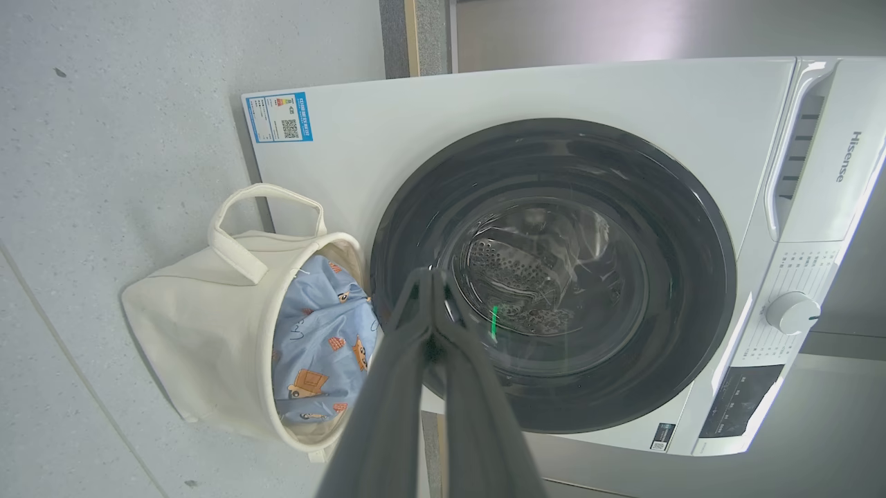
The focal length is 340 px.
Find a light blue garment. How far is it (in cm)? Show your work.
Pixel: (327, 324)
Endpoints: (300, 422), (343, 270)
Size in pixels = sqrt((343 - 300)^2 + (422 - 270)^2) = 158 px
Actual size ≈ 21.8 cm
Depth = focal length * actual size / size in pixels = 340 * 21.8 / 158 = 46.9 cm
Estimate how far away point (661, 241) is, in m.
0.418
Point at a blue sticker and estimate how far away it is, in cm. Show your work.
Pixel: (278, 111)
Endpoints: (276, 95), (281, 141)
Size in pixels = sqrt((281 - 276)^2 + (141 - 95)^2) = 46 px
Actual size ≈ 6.5 cm
Depth = focal length * actual size / size in pixels = 340 * 6.5 / 46 = 48.0 cm
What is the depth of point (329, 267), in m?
0.494
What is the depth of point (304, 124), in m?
0.488
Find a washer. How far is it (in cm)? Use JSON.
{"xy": [632, 194], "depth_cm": 40.1}
